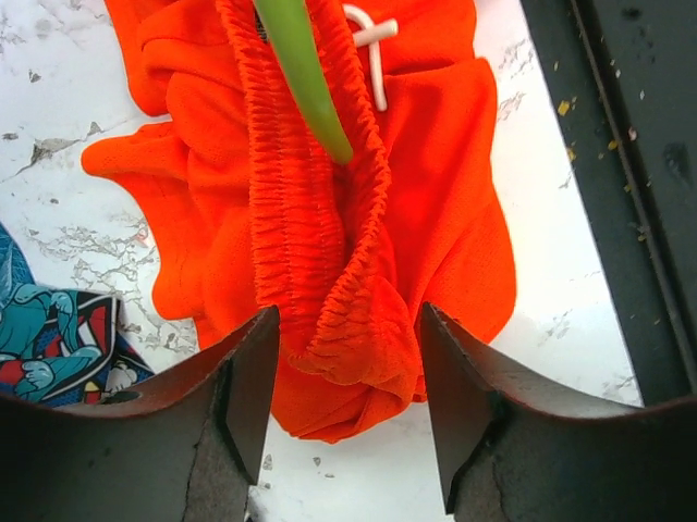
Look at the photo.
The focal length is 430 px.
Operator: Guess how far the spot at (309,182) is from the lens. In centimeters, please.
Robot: 18.5 centimeters.
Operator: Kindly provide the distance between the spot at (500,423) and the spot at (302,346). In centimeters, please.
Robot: 9.8 centimeters
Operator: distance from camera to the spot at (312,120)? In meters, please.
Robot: Looks like 0.137 meters.
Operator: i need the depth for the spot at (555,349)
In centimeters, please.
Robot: Roughly 22.2 centimeters.
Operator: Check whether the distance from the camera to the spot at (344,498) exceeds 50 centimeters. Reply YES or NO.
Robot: NO.
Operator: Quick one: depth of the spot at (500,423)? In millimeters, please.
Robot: About 68 millimeters from the camera.
